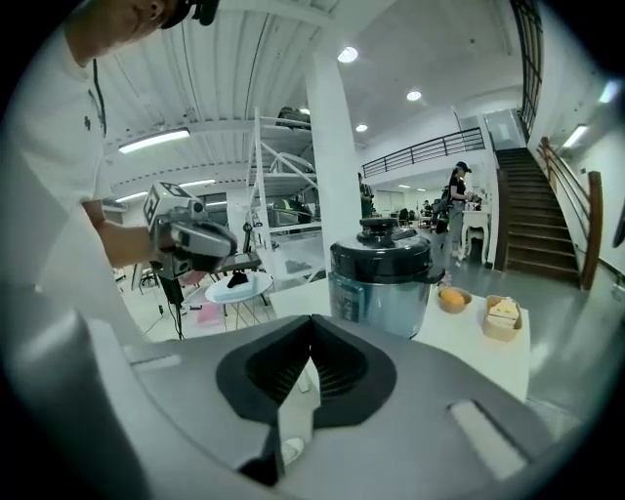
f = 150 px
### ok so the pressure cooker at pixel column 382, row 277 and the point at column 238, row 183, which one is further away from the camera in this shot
The point at column 238, row 183

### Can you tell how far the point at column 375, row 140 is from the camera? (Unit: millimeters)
Approx. 6010 millimeters

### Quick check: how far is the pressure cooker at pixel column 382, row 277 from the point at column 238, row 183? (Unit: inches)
Approx. 234.9 inches

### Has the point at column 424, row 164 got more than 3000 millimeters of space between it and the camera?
Yes

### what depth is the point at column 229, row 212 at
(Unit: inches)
Approx. 195.5 inches

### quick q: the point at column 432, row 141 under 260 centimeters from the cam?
No

